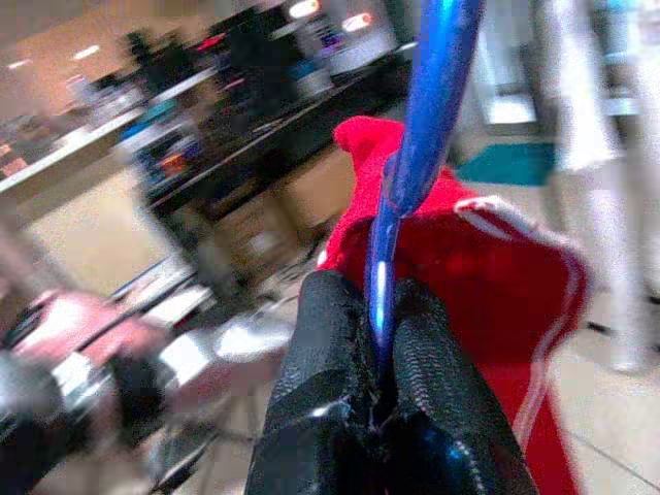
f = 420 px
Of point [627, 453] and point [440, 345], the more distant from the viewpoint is point [627, 453].
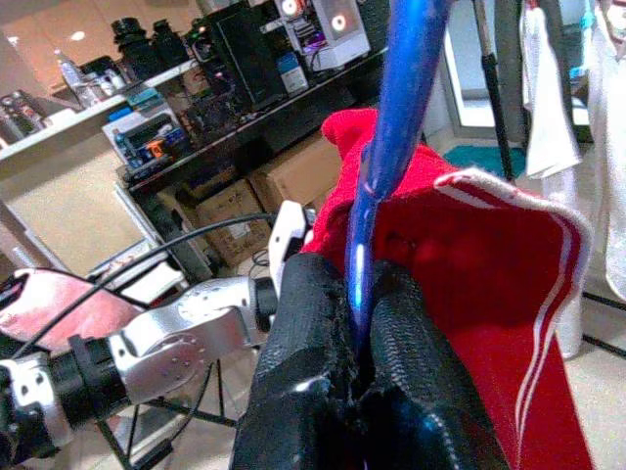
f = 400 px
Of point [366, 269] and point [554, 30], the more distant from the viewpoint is point [554, 30].
